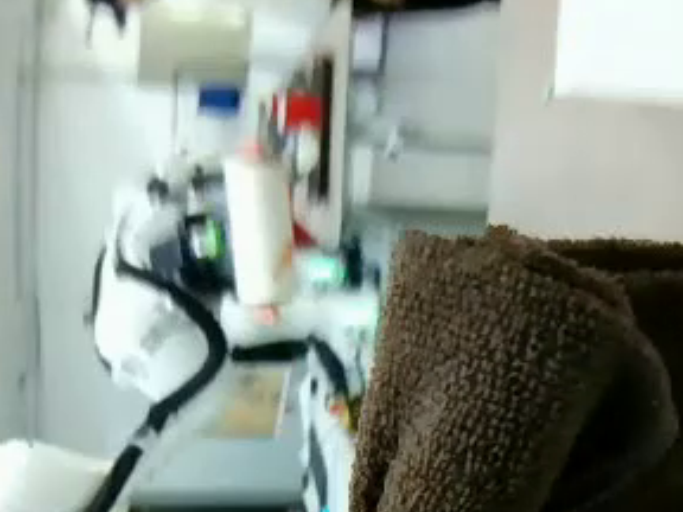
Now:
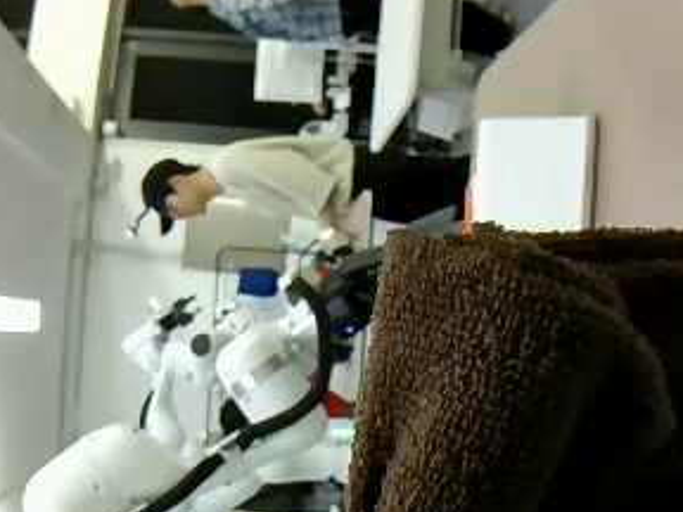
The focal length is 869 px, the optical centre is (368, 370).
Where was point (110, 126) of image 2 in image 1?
out of view
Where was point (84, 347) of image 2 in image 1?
[38, 181]
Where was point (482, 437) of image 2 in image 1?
moved
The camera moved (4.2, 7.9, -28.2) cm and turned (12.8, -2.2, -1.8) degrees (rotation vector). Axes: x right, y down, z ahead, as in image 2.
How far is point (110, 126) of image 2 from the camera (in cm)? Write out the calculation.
In image 1: out of view, so can't triangulate
Depth ≈ 647.5 cm
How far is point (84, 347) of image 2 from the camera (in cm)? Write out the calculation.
In image 1: (38, 181)
Lens distortion: too large to triangulate
Depth ≈ 607.2 cm
